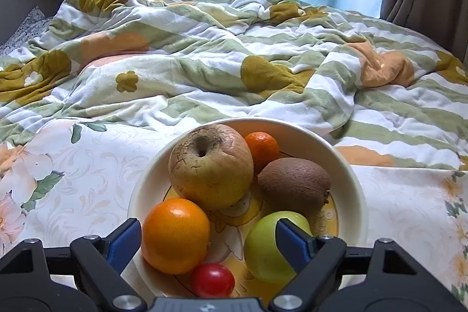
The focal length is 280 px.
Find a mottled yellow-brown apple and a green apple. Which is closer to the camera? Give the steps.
Mottled yellow-brown apple: pixel (211, 167), depth: about 20.0 cm
Green apple: pixel (263, 248), depth: about 17.3 cm
Comparison: 17.3 < 20.0
Closer: green apple
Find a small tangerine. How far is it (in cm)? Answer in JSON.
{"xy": [262, 149], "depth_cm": 24.3}
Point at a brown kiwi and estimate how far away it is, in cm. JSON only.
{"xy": [294, 184], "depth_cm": 20.5}
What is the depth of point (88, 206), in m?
0.27
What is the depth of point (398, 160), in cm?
40.8
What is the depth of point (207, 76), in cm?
64.7
